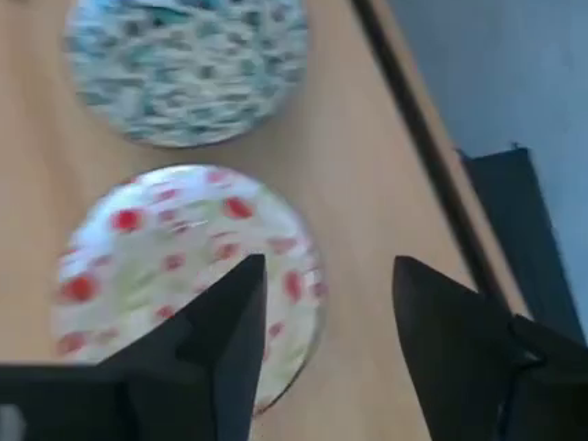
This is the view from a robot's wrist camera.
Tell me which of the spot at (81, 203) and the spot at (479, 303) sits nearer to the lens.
spot at (479, 303)
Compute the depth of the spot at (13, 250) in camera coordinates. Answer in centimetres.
32.4
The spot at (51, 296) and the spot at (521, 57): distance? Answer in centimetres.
131.9
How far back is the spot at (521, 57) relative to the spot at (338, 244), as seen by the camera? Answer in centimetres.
93.9
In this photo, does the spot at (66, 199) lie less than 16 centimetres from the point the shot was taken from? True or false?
false
